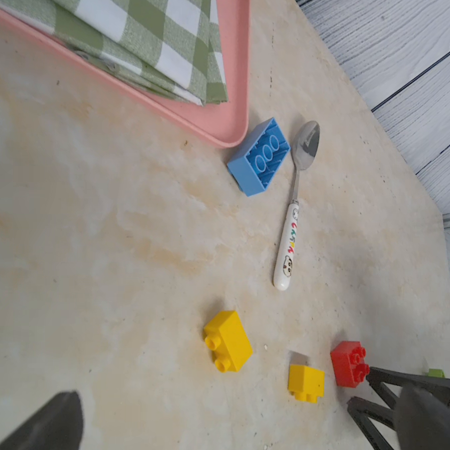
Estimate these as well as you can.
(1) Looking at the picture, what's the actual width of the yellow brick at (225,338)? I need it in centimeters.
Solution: Roughly 2.6 cm.
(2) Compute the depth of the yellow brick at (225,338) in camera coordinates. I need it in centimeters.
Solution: It's about 21.8 cm away.
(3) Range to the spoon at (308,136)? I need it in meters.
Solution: The spoon at (308,136) sits about 0.360 m away.
